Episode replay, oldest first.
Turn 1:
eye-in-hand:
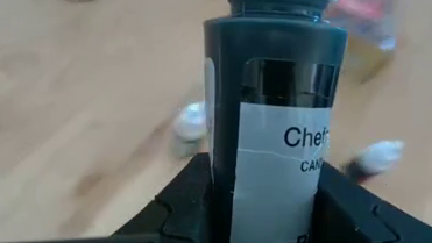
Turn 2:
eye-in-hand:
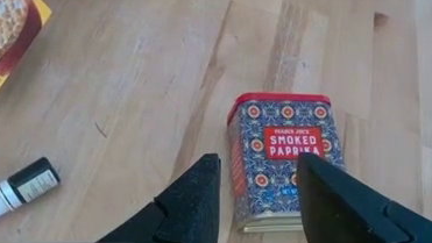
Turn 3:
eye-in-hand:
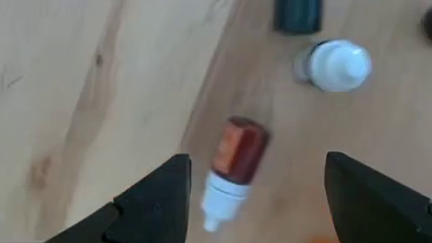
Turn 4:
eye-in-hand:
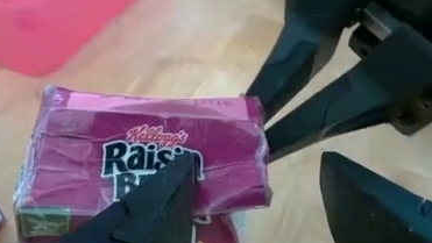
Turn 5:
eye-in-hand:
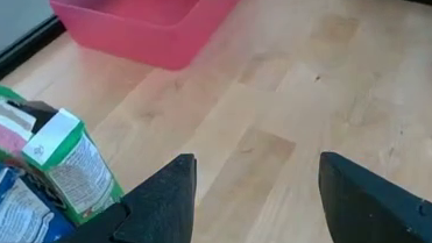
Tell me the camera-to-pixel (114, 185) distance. I'd estimate 29 centimeters.
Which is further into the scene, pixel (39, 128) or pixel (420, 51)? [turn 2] My answer is pixel (420, 51).
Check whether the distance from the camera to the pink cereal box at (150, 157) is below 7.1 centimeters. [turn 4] no
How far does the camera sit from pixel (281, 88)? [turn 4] That's 13 centimeters.
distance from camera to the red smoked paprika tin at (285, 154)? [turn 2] Somewhere near 23 centimeters.
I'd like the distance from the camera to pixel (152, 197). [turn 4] Its depth is about 8 centimeters.
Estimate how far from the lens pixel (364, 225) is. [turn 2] Roughly 7 centimeters from the viewpoint.
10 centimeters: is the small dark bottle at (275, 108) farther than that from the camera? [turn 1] no
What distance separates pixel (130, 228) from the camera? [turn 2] About 7 centimeters.
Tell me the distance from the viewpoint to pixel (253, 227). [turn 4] Looks like 23 centimeters.
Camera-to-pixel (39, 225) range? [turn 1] Pixel (39, 225) sits about 22 centimeters away.
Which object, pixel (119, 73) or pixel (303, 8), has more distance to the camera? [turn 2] Pixel (303, 8).
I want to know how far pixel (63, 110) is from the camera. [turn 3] 17 centimeters.
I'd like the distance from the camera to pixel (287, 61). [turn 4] It's roughly 13 centimeters from the lens.
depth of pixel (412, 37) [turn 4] Pixel (412, 37) sits about 12 centimeters away.
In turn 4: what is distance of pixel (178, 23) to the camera 36 centimeters, roughly.
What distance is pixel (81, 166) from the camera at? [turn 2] I'd estimate 25 centimeters.
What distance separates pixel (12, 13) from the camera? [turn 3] Roughly 16 centimeters.
